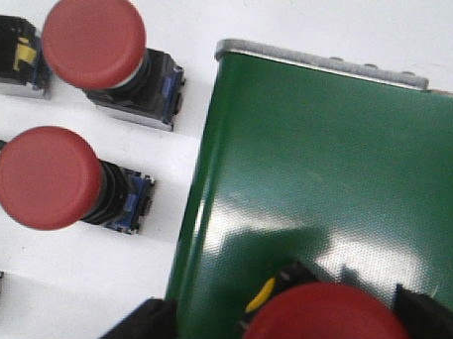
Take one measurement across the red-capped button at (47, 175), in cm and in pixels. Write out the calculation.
True size ~ 3.6 cm
Edges: (47, 127), (47, 229)
Apparent size = 229 - 127 = 102 px
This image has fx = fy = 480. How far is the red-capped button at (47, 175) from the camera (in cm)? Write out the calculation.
Depth = focal length * true size / apparent size = 480 * 3.6 / 102 = 16.9 cm
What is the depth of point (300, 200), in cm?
17.8
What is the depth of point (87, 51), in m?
0.18
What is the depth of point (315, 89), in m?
0.18
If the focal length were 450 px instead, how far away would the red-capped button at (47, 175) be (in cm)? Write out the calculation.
Depth = focal length * true size / apparent size = 450 * 3.6 / 102 = 15.9 cm
